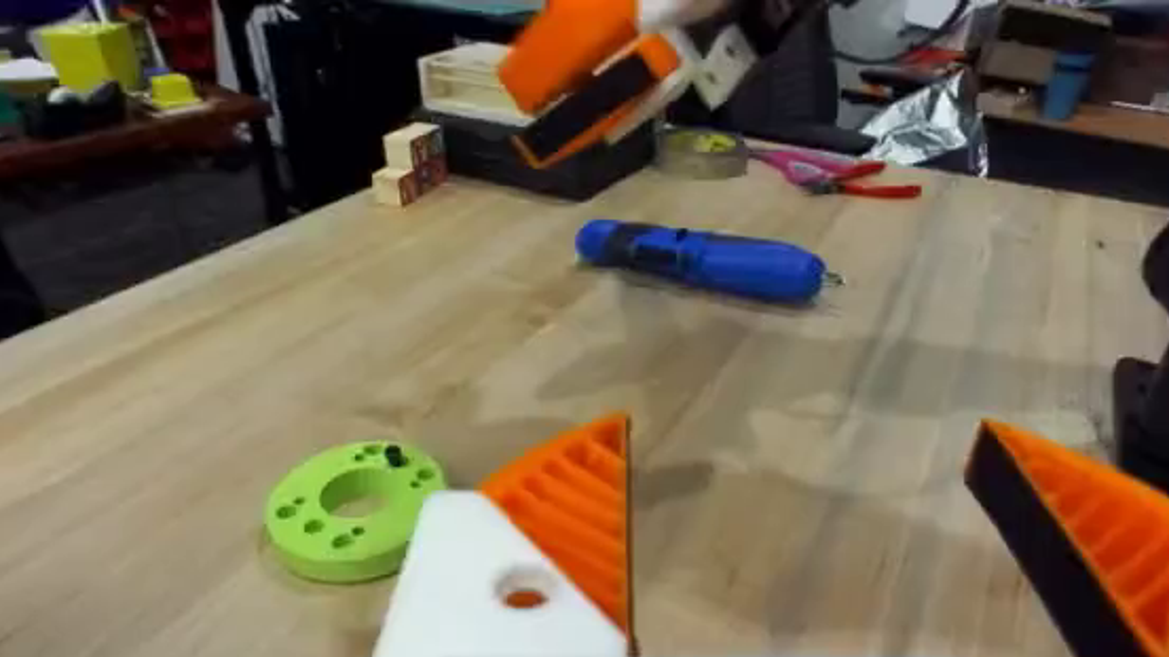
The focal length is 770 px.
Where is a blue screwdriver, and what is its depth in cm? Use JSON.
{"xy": [755, 267], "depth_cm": 59.4}
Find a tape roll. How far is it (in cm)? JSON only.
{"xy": [702, 155], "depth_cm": 85.2}
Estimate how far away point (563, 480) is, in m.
0.173
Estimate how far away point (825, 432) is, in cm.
47.5
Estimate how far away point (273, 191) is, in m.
2.528
